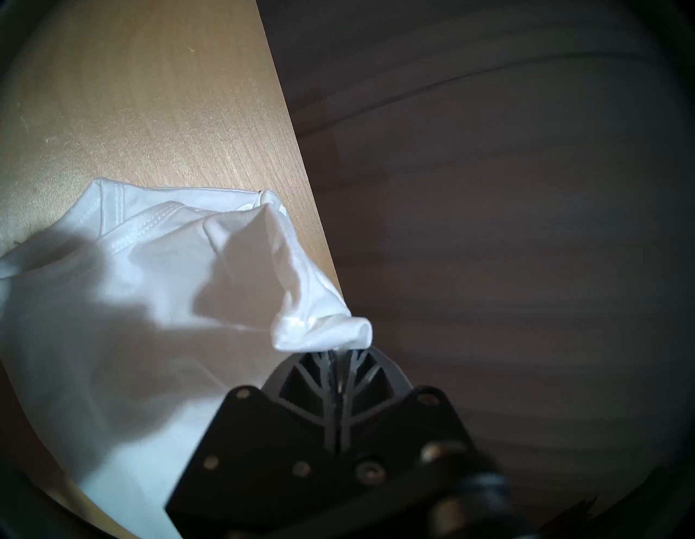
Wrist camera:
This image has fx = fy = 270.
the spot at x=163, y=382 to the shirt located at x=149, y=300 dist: 4.9 cm
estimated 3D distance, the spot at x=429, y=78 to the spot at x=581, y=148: 38.4 cm
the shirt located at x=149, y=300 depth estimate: 14.1 cm
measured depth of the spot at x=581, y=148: 47.3 cm
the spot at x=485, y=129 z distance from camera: 56.8 cm
